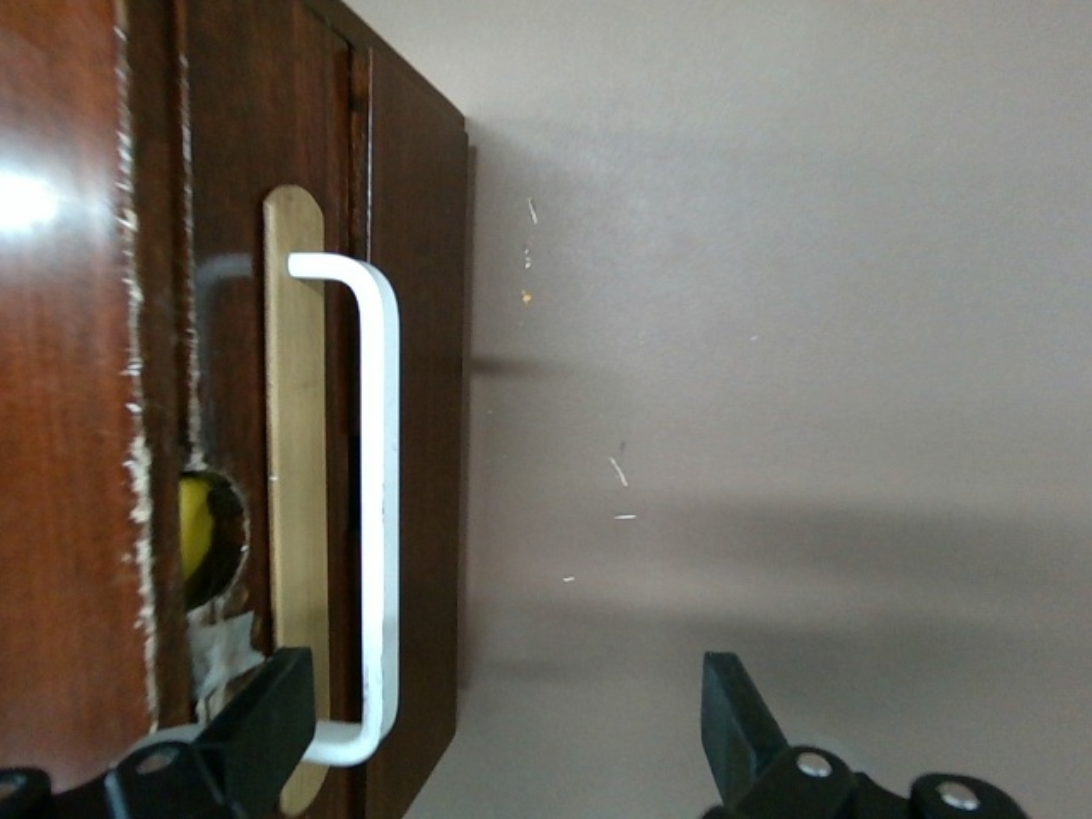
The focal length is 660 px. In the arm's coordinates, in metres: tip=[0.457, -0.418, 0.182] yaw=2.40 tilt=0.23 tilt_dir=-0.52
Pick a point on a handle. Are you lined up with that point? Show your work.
Handle: pixel (388, 493)
Where the gripper would land: (613, 486)
Offset right in the image: about -0.049 m
Offset up in the image: about 0.034 m
Image right, in the arm's axes = (cos(yaw), sin(yaw)) = (cos(2.40), sin(2.40)) = (-0.737, 0.675)
Image up, in the arm's axes = (-sin(yaw), cos(yaw)) = (-0.675, -0.737)
Move = offset right * image right + offset up * image up = -0.049 * (-0.737, 0.675) + 0.034 * (-0.675, -0.737) = (0.013, -0.058) m
Target = tip + move = (0.457, -0.418) + (0.013, -0.058) = (0.470, -0.476) m
Distance to move = sqrt(0.013^2 + (-0.058)^2) = 0.059 m
Lined up (within 0.02 m)? 0.059 >= 0.02, so no
